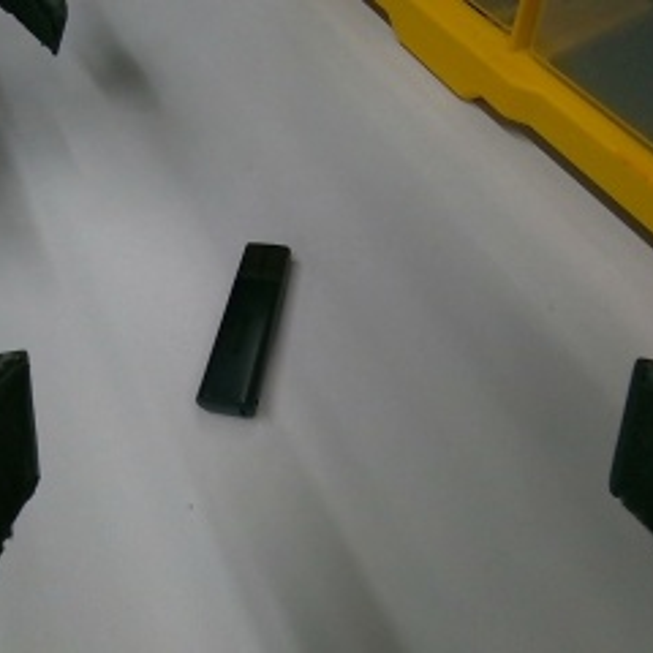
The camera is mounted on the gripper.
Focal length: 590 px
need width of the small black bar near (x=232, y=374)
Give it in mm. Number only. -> 17
